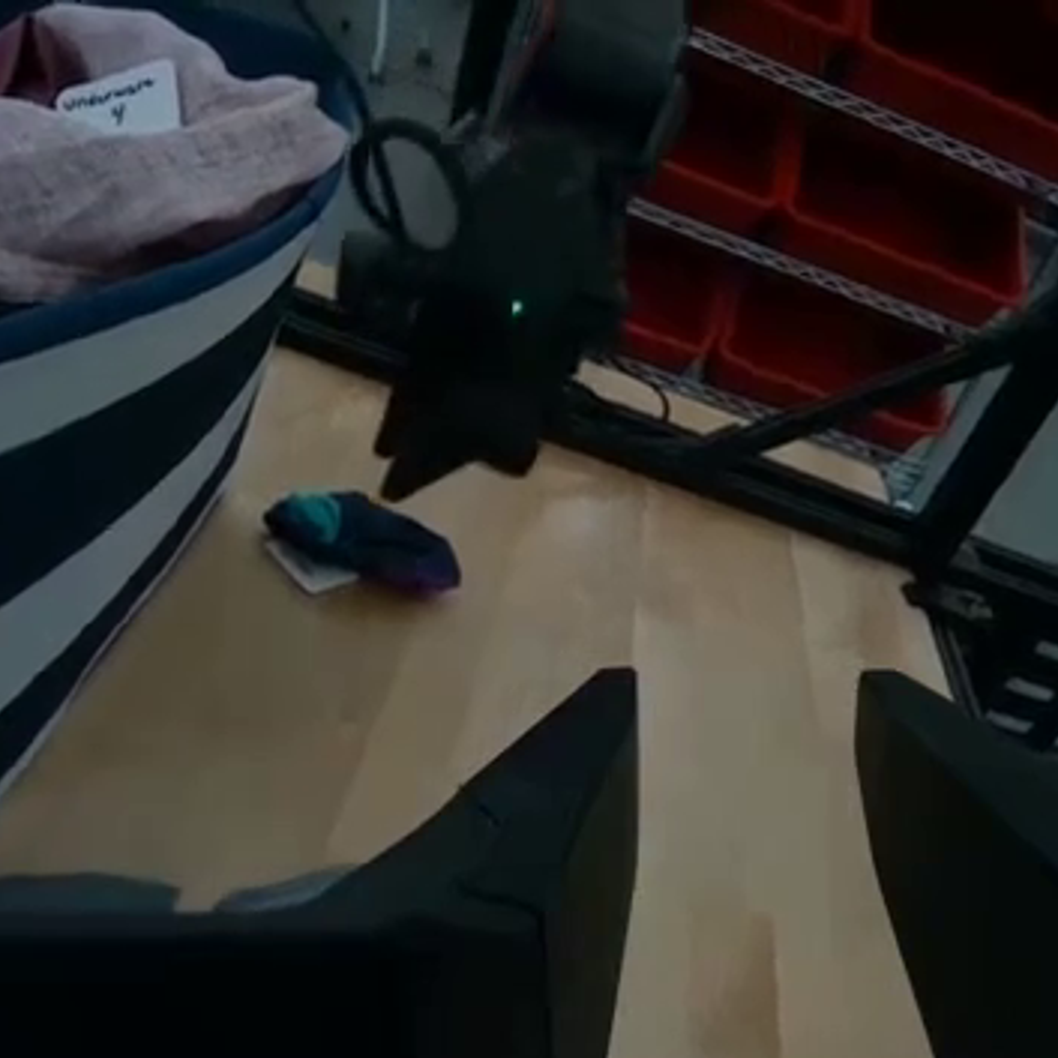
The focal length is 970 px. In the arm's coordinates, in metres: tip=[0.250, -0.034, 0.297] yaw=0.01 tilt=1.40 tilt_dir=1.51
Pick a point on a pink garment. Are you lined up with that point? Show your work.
Pink garment: pixel (1, 205)
Where the gripper would land, going straight down: below the picture
Gap right in the picture ≈ -0.199 m
Gap up in the picture ≈ 0.212 m
Picture right, in the arm's axes = (cos(yaw), sin(yaw)) = (cos(0.01), sin(0.01)) = (1.000, 0.010)
Picture up, in the arm's axes = (-sin(yaw), cos(yaw)) = (-0.010, 1.000)
Move = gap right × picture right + gap up × picture up = -0.199 × (1.000, 0.010) + 0.212 × (-0.010, 1.000) = (-0.201, 0.210) m
Target = tip + move = (0.250, -0.034) + (-0.201, 0.210) = (0.049, 0.176) m
Distance to move = √((-0.201)² + 0.210²) = 0.291 m
Lined up (within 0.02 m)? 0.291 ≥ 0.02, so no
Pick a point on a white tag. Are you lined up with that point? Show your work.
White tag: pixel (127, 103)
Where the gripper would land, going straight down: below the picture
Gap right in the picture ≈ -0.203 m
Gap up in the picture ≈ 0.291 m
Picture right, in the arm's axes = (cos(yaw), sin(yaw)) = (cos(0.01), sin(0.01)) = (1.000, 0.010)
Picture up, in the arm's axes = (-sin(yaw), cos(yaw)) = (-0.010, 1.000)
Move = gap right × picture right + gap up × picture up = -0.203 × (1.000, 0.010) + 0.291 × (-0.010, 1.000) = (-0.206, 0.289) m
Target = tip + move = (0.250, -0.034) + (-0.206, 0.289) = (0.044, 0.255) m
Distance to move = √((-0.206)² + 0.289²) = 0.355 m
Lined up (within 0.02 m)? 0.355 ≥ 0.02, so no
